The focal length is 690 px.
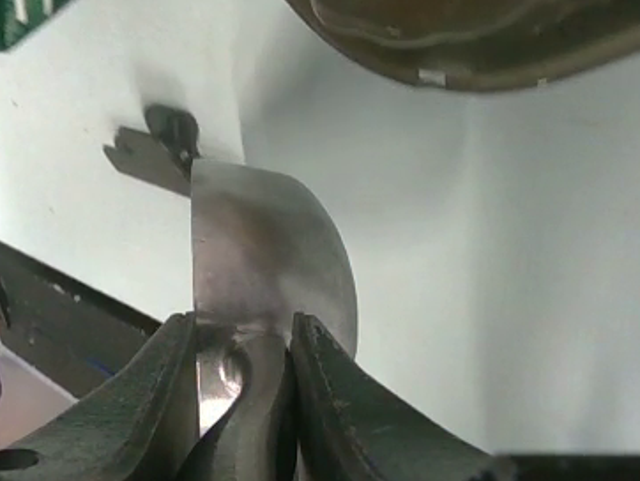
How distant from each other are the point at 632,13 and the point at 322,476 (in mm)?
89

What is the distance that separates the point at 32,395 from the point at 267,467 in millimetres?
635

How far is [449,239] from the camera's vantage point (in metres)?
0.257

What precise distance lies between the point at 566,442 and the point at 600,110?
0.128 metres

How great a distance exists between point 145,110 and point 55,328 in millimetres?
270

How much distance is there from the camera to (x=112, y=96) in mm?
356

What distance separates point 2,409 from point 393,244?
25.48 inches

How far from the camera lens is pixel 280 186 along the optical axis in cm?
17.9

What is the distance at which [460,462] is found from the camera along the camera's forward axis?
0.242 feet

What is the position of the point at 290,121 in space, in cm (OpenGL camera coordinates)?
(-1.2, 4.8, -28.2)

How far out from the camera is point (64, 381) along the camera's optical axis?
57.3 cm

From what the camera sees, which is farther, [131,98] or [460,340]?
[131,98]

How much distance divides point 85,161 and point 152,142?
104 mm

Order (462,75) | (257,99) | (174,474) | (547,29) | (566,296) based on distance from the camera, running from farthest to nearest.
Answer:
(257,99) → (566,296) → (462,75) → (547,29) → (174,474)

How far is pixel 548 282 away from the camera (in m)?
0.239

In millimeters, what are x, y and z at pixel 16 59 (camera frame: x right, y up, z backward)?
(-185, 111, -406)

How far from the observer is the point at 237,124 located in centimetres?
30.3

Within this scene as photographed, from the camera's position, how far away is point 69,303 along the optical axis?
0.502 metres

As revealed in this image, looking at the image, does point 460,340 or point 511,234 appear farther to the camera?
point 460,340

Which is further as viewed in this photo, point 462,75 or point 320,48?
point 320,48

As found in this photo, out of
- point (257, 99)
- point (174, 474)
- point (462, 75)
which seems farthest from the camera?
point (257, 99)

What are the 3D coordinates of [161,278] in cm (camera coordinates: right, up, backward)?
(-9.4, -2.3, -40.5)

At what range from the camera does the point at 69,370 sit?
21.93 inches
